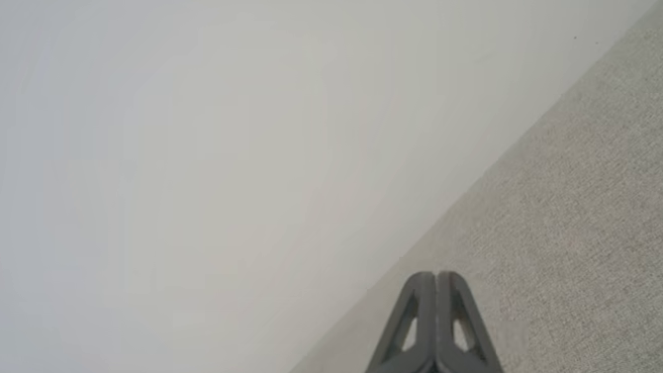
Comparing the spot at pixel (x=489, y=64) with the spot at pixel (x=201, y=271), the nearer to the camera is the spot at pixel (x=489, y=64).
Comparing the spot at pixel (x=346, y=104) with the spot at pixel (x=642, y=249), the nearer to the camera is the spot at pixel (x=642, y=249).
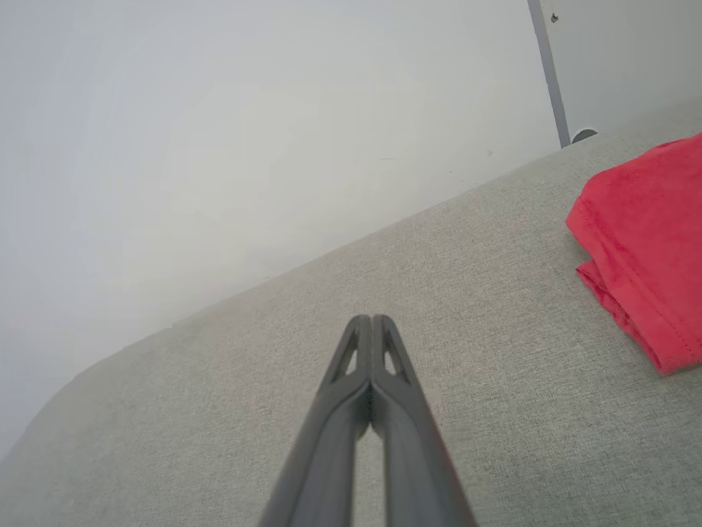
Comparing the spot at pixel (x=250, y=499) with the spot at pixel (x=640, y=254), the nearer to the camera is the spot at pixel (x=640, y=254).
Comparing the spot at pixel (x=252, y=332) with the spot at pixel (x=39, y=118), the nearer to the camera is the spot at pixel (x=252, y=332).
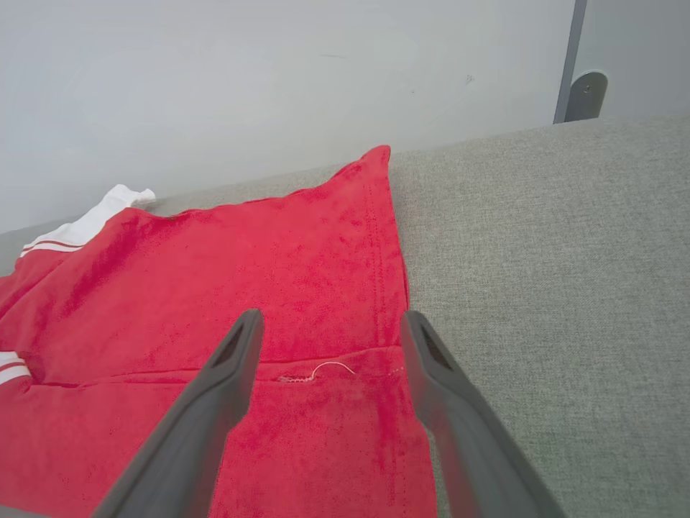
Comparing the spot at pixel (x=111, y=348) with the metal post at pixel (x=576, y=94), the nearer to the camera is the spot at pixel (x=111, y=348).
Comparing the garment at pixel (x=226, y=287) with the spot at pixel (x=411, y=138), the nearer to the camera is the garment at pixel (x=226, y=287).
